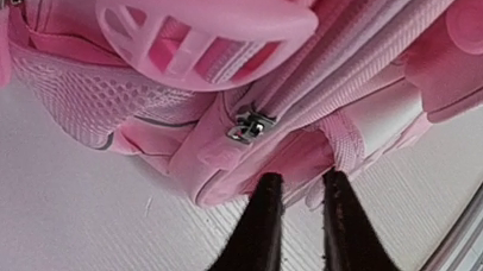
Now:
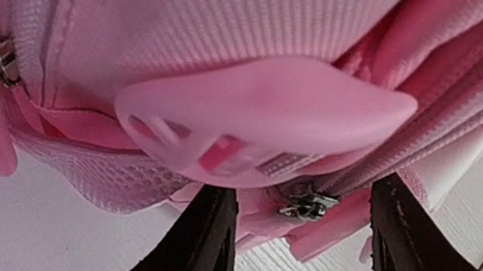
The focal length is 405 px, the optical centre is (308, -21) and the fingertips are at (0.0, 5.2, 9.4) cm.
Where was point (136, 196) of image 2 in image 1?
[103, 114]
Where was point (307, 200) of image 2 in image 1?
[249, 121]
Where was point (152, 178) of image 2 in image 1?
[121, 96]
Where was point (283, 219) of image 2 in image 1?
[232, 143]
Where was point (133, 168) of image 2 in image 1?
[107, 84]
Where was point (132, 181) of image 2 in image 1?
[104, 98]
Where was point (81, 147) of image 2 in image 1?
[63, 59]
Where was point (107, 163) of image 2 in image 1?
[84, 75]
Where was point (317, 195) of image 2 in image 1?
[256, 115]
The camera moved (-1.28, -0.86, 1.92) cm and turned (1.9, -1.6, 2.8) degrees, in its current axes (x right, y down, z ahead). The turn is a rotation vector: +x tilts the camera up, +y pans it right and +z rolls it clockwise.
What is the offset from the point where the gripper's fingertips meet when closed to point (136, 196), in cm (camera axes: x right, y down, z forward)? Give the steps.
In image 1: (103, 114)
Lens distortion: too large to triangulate
Estimated depth ≈ 8.4 cm
Right of the camera ≈ -4.2 cm
Down from the camera ≈ 5.3 cm
From the fingertips = (right, down, depth) - fingertips = (-4.2, 5.3, 8.4) - (0.0, 5.2, 9.4) = (-4.2, 0.1, -1.0) cm
Would closing now pinch that exact spot? maybe
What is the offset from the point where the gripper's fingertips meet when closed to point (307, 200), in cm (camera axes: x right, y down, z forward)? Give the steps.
In image 1: (249, 121)
Lens distortion: too large to triangulate
Estimated depth ≈ 8.5 cm
Right of the camera ≈ 0.0 cm
Down from the camera ≈ 5.2 cm
From the fingertips = (right, down, depth) - fingertips = (0.0, 5.2, 8.5) - (0.0, 5.2, 9.4) = (0.0, 0.0, -0.9) cm
Would closing now pinch that exact spot? yes
